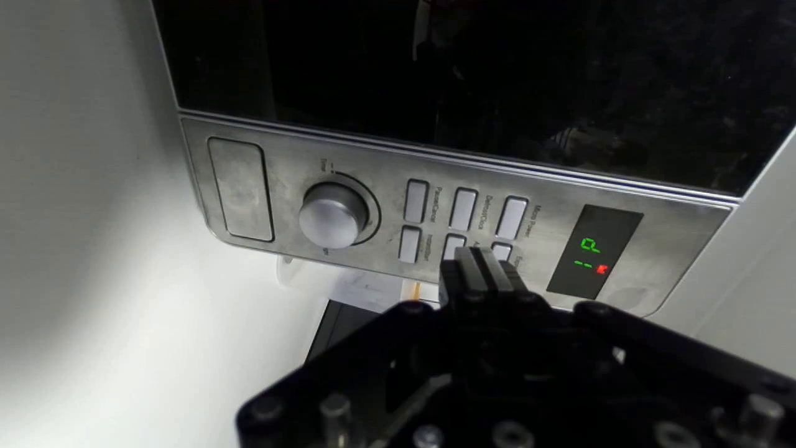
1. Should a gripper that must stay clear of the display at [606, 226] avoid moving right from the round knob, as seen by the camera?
yes
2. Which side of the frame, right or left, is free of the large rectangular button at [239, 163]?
right
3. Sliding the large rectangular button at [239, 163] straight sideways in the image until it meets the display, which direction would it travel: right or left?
right
